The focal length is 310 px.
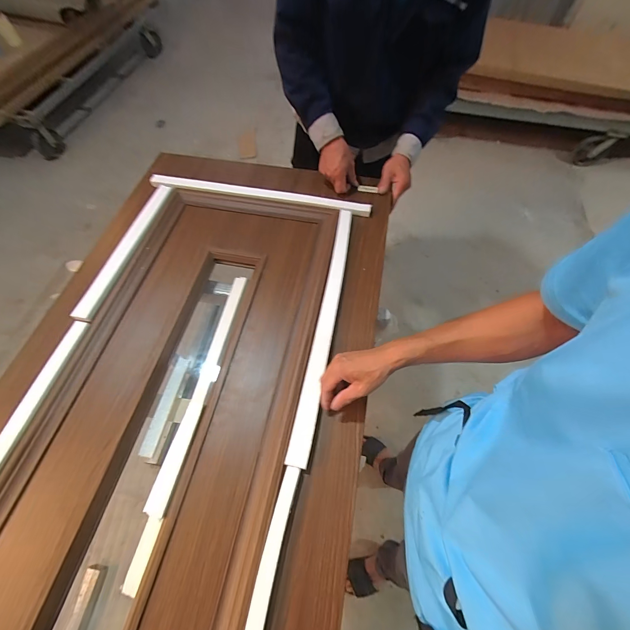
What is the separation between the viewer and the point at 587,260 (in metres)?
0.318

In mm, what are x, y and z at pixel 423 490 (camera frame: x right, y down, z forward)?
(146, 236, 416)

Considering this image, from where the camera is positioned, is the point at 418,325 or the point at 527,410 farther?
the point at 418,325

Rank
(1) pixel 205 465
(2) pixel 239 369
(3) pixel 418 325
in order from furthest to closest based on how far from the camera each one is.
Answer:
1. (3) pixel 418 325
2. (2) pixel 239 369
3. (1) pixel 205 465

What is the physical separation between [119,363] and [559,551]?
2.173 ft

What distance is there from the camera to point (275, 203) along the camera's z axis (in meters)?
0.795

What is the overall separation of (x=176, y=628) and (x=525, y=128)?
110.75 inches

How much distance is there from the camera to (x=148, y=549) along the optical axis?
0.480 meters

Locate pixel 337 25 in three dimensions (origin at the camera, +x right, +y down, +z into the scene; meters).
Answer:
(0.047, -0.626, 0.682)

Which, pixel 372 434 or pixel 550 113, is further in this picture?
pixel 550 113

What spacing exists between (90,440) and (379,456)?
1.061m

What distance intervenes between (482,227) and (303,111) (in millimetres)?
1599

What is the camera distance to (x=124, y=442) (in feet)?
1.744

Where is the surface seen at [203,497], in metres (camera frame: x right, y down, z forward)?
(-0.176, 0.288, 0.478)

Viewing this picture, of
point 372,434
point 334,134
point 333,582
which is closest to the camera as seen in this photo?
point 333,582

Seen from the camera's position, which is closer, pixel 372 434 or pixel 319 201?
pixel 319 201

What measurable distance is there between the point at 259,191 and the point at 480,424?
2.347ft

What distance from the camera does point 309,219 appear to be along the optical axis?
0.784m

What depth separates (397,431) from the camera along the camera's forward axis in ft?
4.270

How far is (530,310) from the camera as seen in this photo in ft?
1.417

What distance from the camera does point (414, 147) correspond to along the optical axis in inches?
33.59

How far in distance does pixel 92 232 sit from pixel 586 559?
8.587 feet

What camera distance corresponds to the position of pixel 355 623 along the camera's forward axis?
1061mm
